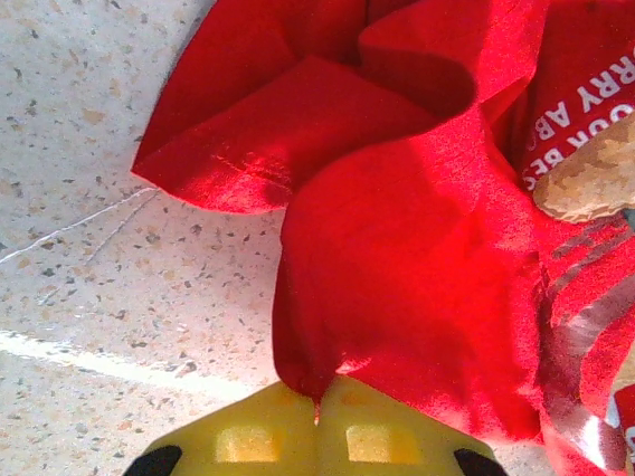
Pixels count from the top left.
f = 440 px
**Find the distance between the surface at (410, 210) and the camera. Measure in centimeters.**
13.3 cm or so.

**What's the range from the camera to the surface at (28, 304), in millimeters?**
Roughly 126 mm.

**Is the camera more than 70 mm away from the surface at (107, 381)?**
Yes

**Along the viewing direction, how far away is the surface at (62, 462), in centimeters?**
Somewhere near 14.5 cm.

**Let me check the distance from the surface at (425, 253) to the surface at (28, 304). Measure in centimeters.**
About 12.3 cm apart.

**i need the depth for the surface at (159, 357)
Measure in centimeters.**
About 15.1 cm.

